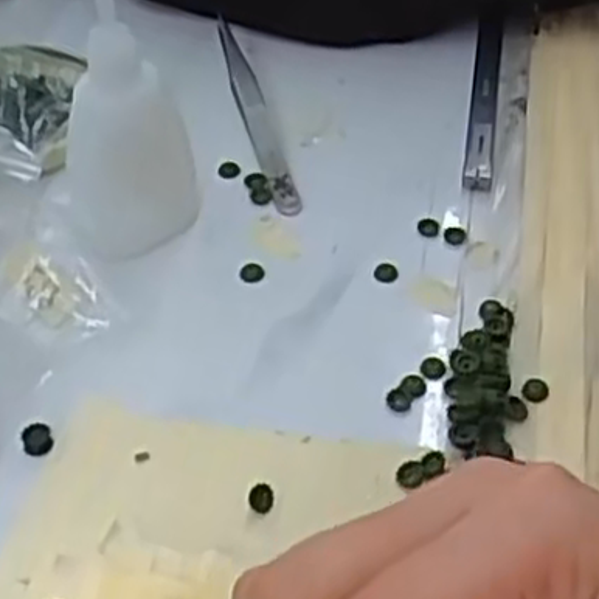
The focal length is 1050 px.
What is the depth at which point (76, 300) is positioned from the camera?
0.35m

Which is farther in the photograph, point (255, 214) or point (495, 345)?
point (255, 214)

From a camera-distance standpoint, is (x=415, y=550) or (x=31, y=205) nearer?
(x=415, y=550)

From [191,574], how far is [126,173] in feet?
0.51

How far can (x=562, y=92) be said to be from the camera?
0.43 metres

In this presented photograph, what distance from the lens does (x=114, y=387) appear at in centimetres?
33.1

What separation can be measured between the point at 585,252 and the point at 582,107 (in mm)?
78

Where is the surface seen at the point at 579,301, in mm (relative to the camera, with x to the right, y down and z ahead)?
(95, 1, 351)

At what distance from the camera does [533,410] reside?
322 millimetres

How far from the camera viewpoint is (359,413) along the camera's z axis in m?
0.33

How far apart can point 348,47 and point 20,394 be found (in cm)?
22.9

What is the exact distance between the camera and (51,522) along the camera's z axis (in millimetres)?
304

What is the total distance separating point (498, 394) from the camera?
32.4 centimetres

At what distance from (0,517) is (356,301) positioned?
5.22 inches

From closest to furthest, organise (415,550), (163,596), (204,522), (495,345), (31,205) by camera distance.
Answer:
(415,550), (163,596), (204,522), (495,345), (31,205)

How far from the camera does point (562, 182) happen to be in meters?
0.39

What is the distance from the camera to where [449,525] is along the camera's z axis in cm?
18.2

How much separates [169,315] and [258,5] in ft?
0.58

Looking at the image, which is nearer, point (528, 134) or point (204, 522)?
point (204, 522)

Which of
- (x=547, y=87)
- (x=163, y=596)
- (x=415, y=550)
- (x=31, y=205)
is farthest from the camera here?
(x=547, y=87)

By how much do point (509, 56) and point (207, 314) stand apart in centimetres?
19.9

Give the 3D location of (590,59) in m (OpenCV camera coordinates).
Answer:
(0.128, -0.106, 0.451)

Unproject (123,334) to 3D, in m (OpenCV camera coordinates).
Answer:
(-0.056, 0.011, 0.342)
